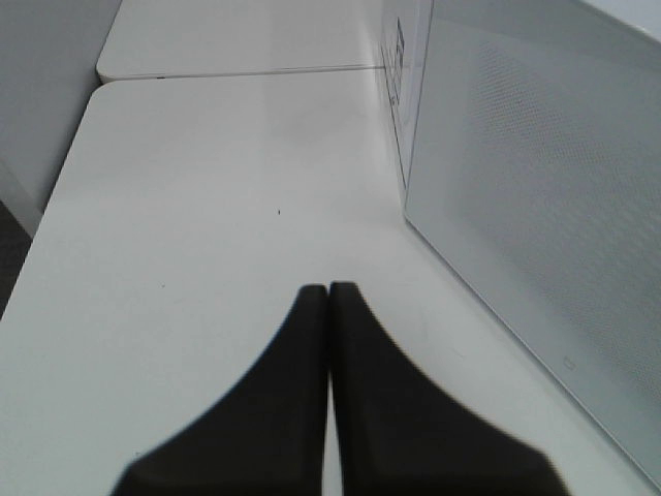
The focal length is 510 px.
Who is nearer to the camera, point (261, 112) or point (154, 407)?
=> point (154, 407)
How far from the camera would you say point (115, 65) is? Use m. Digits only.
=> 0.63
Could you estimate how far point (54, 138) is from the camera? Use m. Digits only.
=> 0.53
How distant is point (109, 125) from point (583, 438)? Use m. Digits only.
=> 0.53
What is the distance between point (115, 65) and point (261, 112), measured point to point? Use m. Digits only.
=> 0.21
